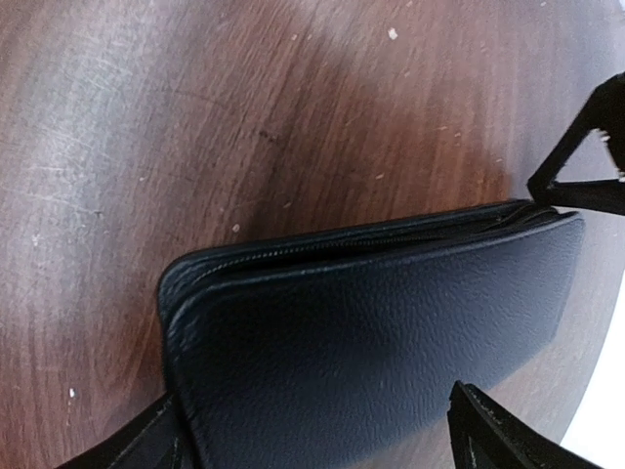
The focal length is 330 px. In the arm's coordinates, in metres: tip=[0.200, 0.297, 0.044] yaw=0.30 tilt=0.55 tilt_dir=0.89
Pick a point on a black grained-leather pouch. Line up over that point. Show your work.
Black grained-leather pouch: pixel (315, 347)
Spot straight below the gripper: (299, 383)
Offset right in the picture: about 0.007 m
Offset up in the picture: about 0.013 m
Picture right, in the arm's axes = (cos(yaw), sin(yaw)) = (cos(0.30), sin(0.30)) = (0.955, 0.296)
Picture up, in the arm's axes = (-sin(yaw), cos(yaw)) = (-0.296, 0.955)
Move = offset right * picture right + offset up * picture up = 0.007 * (0.955, 0.296) + 0.013 * (-0.296, 0.955) = (0.003, 0.014) m
New position = tip + move = (0.200, 0.297) + (0.003, 0.014) = (0.203, 0.311) m
Distance to move = sqrt(0.003^2 + 0.014^2) = 0.014 m
Lined up before the move (within 0.02 m)? 0.014 < 0.02, so yes
